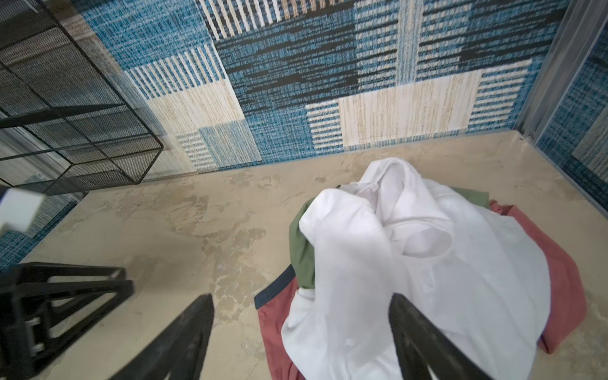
Next, the distance between point (x=300, y=321) and the white garment at (x=427, y=262).
[A] 25 centimetres
[B] 8 centimetres
[C] 14 centimetres
[D] 45 centimetres
Answer: C
What is the depth value of the white garment at (x=427, y=262)?
[A] 19 centimetres
[B] 9 centimetres
[C] 40 centimetres
Answer: A
Estimate the distance from the camera to point (x=123, y=337).
[A] 50 centimetres
[B] 21 centimetres
[C] 32 centimetres
Answer: C
What is the distance between the camera and point (x=447, y=125)?
[A] 25 centimetres
[B] 45 centimetres
Answer: B
Quick one: depth of point (x=70, y=354)?
[A] 32 centimetres
[B] 58 centimetres
[C] 103 centimetres
[D] 182 centimetres
Answer: A
Depth reading at point (x=220, y=140)?
[A] 88 centimetres
[B] 32 centimetres
[C] 53 centimetres
[D] 146 centimetres
Answer: C
Which is the closer of the two, point (x=300, y=321) or point (x=412, y=98)?
[A] point (x=412, y=98)
[B] point (x=300, y=321)
Answer: B
Camera distance of point (x=71, y=157)?
[A] 60 centimetres
[B] 28 centimetres
Answer: A
